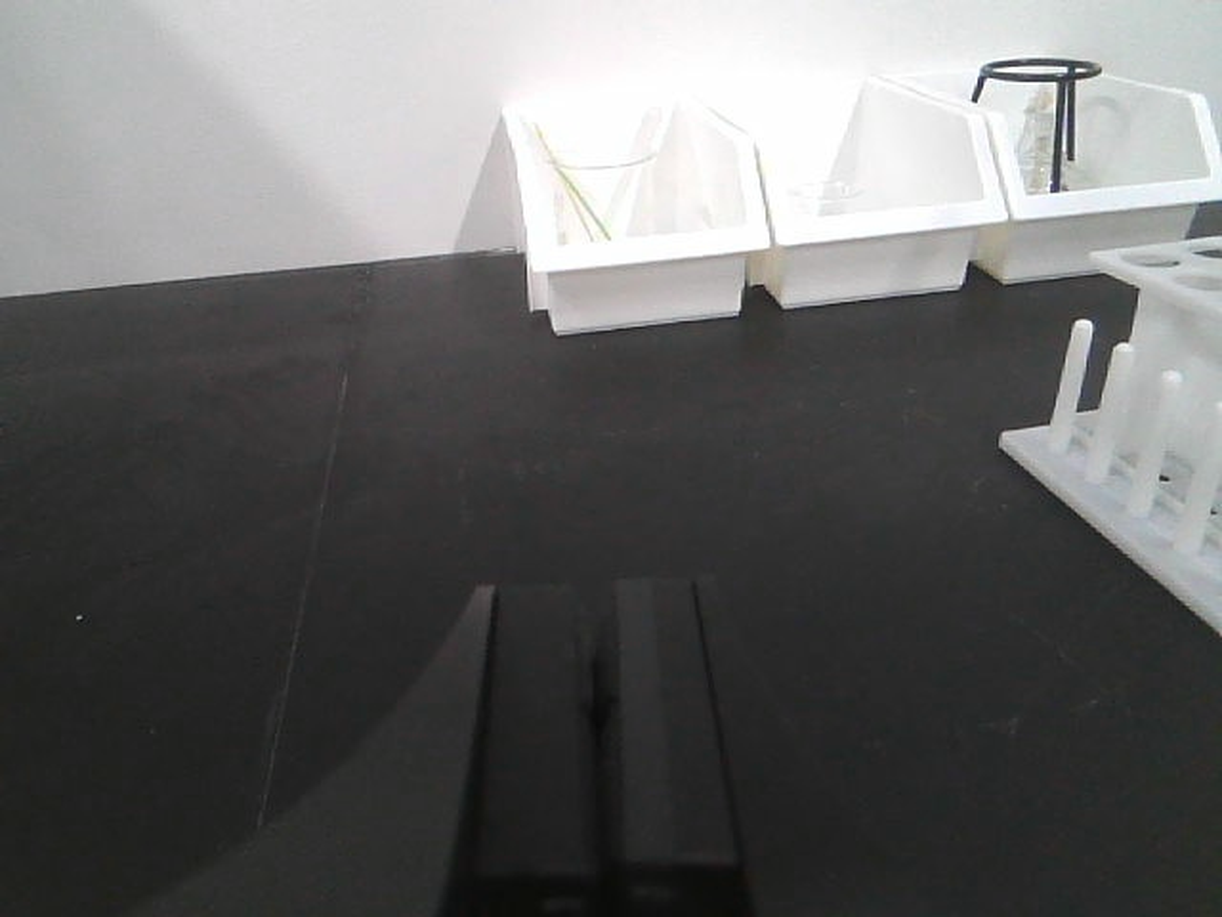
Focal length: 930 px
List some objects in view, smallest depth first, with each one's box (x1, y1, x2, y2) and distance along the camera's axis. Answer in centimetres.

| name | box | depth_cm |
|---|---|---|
| white tube rack | [1001, 237, 1222, 632] | 39.2 |
| black ring stand | [972, 57, 1102, 193] | 65.3 |
| white plastic bin | [890, 71, 1222, 283] | 68.5 |
| clear plastic bottle | [1016, 84, 1056, 195] | 69.2 |
| white plastic bin | [716, 78, 1006, 308] | 76.2 |
| white plastic bin | [504, 96, 769, 334] | 77.2 |

